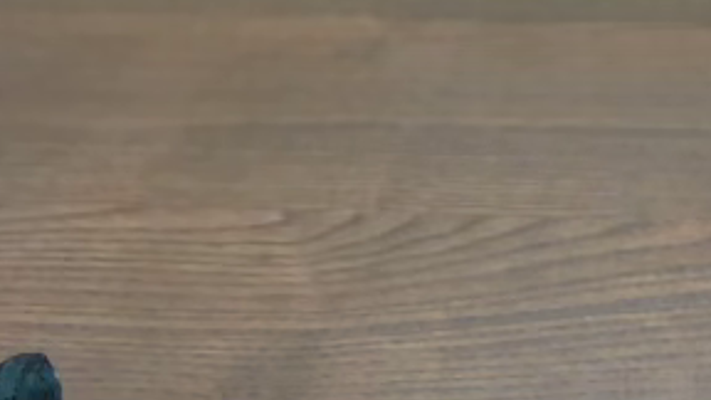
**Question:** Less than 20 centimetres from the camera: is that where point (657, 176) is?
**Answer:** no

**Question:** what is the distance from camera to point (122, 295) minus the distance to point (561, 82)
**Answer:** -13.6 centimetres

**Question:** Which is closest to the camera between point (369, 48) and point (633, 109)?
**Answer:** point (633, 109)

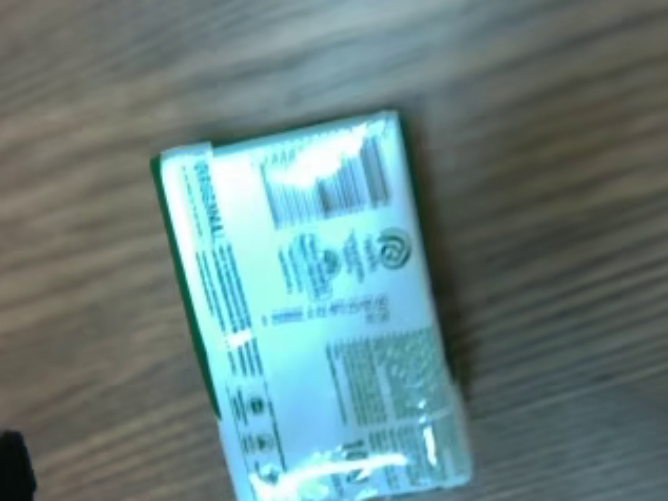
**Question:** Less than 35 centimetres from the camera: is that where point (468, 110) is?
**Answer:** yes

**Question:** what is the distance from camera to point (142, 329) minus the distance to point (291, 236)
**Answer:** 4.2 centimetres

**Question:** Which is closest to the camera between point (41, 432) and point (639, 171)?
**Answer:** point (639, 171)

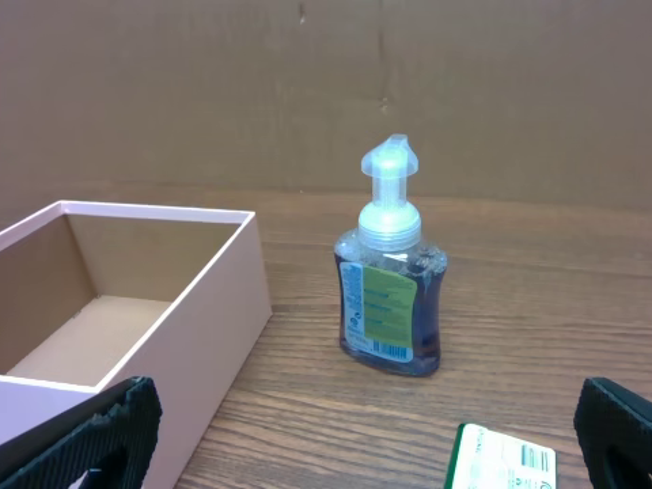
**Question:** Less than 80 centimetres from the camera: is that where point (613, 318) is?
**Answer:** yes

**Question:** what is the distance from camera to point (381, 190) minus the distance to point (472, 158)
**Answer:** -28.9 centimetres

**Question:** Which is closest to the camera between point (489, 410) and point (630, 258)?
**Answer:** point (489, 410)

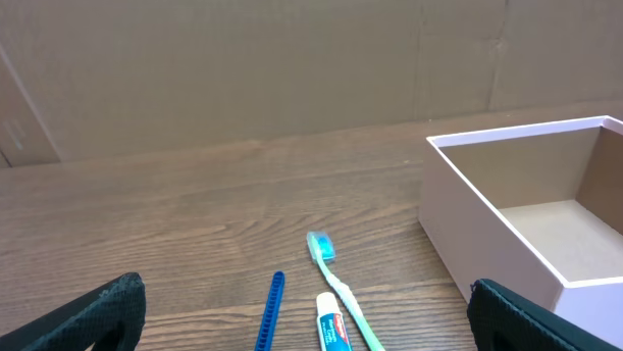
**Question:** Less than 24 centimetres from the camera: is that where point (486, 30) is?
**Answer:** no

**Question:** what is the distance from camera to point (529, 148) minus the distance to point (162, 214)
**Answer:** -9.5 centimetres

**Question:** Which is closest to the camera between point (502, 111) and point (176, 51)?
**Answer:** point (176, 51)

